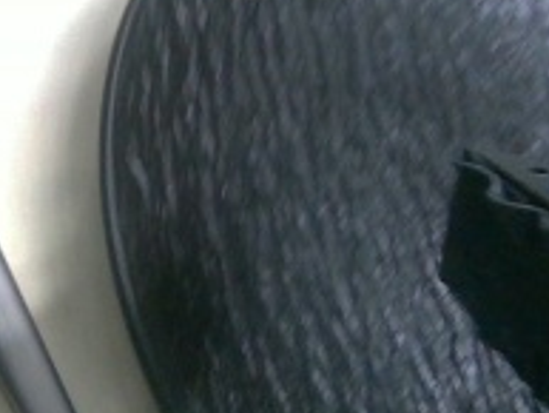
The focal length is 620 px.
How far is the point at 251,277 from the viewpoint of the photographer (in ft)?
0.507

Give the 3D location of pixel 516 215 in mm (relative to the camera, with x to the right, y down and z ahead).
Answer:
(32, 1, 91)

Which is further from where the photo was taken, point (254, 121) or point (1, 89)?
point (254, 121)

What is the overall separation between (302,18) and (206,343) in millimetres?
99

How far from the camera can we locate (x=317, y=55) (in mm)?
184

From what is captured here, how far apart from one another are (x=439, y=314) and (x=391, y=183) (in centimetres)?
3.8

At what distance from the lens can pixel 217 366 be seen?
5.62 inches

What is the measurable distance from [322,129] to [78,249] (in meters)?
0.079

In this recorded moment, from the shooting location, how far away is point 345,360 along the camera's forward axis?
0.530 feet

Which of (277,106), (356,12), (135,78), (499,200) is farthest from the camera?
(356,12)

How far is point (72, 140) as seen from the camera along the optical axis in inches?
5.52

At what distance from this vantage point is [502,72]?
22.5 cm

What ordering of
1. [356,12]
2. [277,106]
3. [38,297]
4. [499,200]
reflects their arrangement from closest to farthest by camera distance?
[499,200] < [38,297] < [277,106] < [356,12]

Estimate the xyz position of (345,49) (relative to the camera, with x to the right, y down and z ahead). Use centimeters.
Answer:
(2.1, -4.7, 19.1)

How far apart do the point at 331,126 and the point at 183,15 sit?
0.173 ft

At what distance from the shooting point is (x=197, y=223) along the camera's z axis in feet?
0.492

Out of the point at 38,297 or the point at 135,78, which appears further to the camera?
the point at 135,78

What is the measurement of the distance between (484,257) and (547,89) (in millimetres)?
157

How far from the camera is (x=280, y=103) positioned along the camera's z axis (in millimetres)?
172

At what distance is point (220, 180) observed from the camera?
154 mm

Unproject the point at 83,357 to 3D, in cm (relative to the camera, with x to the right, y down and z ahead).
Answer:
(-4.0, 3.2, 12.7)

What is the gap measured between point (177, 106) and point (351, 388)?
81 mm
